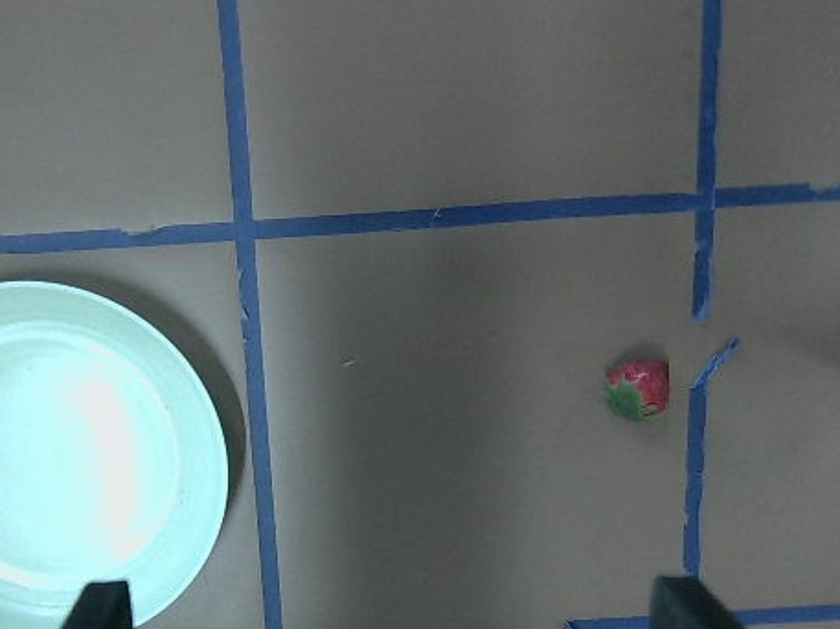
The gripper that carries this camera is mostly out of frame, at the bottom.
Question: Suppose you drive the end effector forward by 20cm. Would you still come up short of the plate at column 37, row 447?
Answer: yes

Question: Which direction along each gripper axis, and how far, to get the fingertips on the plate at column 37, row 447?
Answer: Move 17.6cm left, 5.4cm down and 29.9cm forward.

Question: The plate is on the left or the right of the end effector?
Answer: The plate? left.

